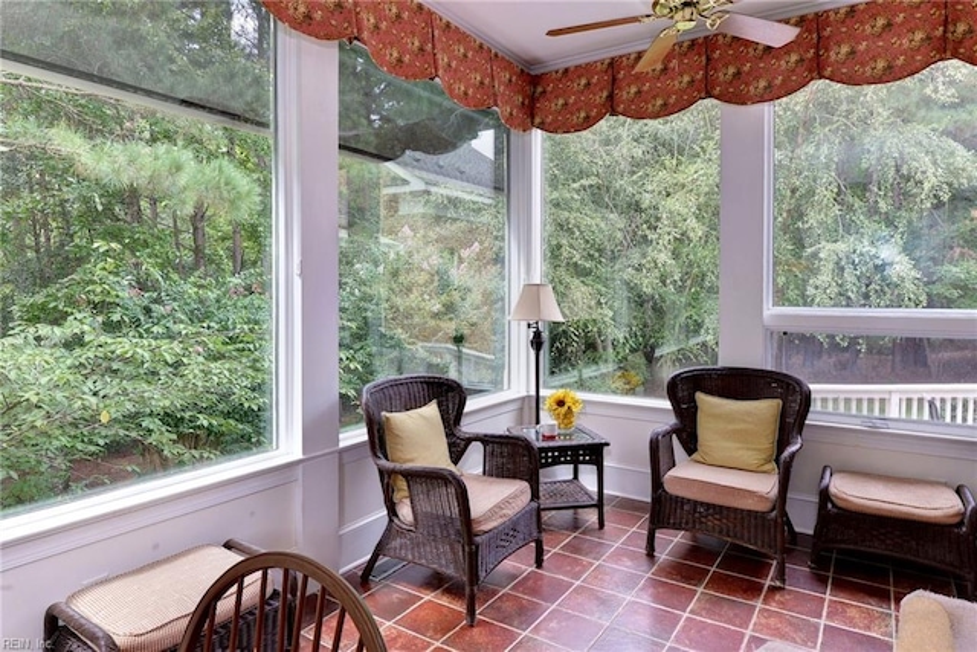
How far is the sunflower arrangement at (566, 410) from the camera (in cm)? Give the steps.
Edges: (564, 388), (564, 431)
Physical size ≈ 26.4 cm
Apparent size = 431 − 388 = 43 px
Focal length ≈ 570 px
Depth = focal length × physical size ÷ apparent size = 570 × 26.4 ÷ 43 = 350.0 cm
